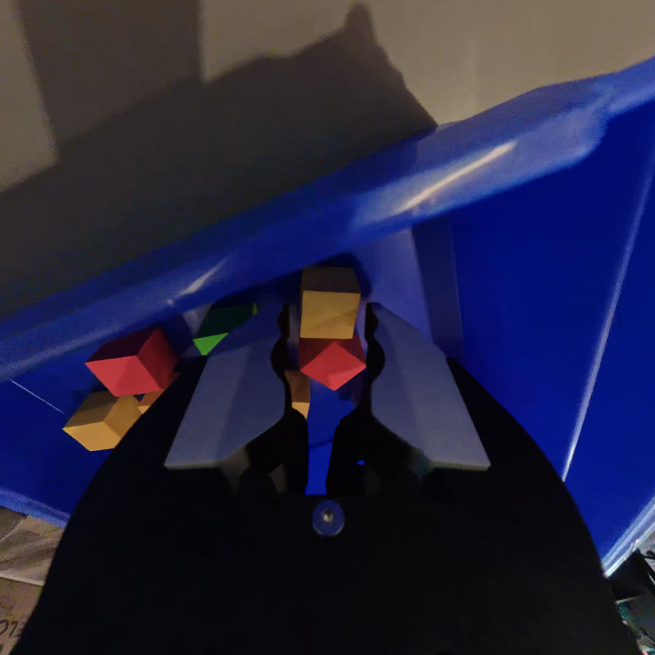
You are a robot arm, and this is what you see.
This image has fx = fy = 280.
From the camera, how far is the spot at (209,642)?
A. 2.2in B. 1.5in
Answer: B.
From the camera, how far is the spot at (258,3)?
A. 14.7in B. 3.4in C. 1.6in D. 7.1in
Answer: B.
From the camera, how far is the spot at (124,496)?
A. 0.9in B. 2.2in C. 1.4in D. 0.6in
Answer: B.
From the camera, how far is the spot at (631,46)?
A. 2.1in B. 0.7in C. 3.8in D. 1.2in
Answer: C.
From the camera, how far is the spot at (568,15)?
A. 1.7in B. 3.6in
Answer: B.
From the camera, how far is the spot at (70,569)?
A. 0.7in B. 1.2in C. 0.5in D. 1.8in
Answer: D.
